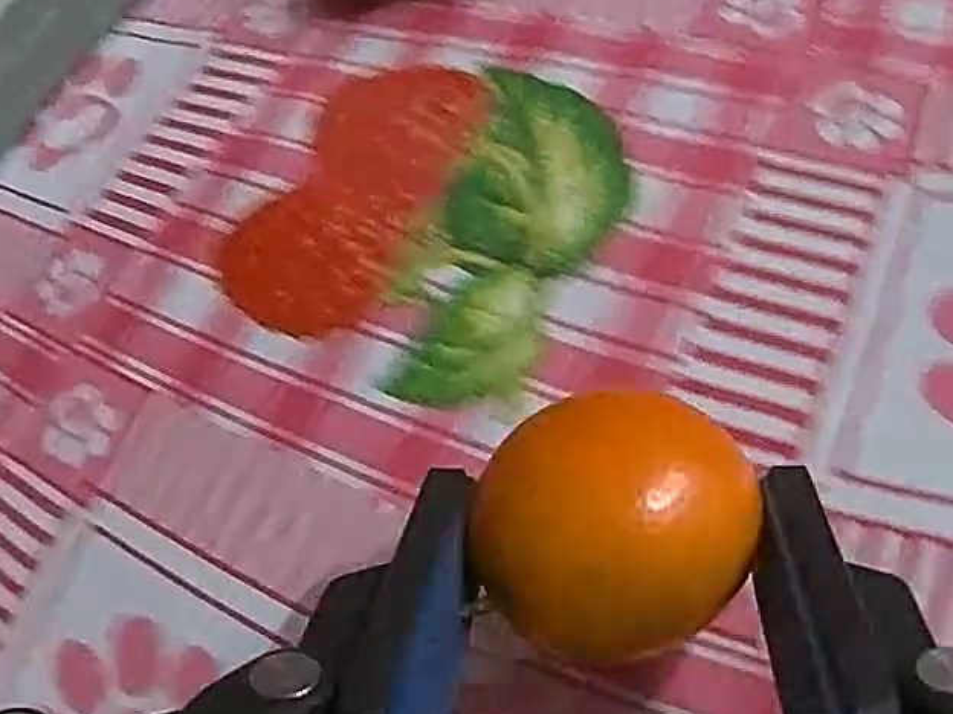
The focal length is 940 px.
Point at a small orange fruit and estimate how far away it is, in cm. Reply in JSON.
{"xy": [614, 524], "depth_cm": 10.2}
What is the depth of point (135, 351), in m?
0.186
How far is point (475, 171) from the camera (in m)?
0.199
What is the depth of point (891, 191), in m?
0.181
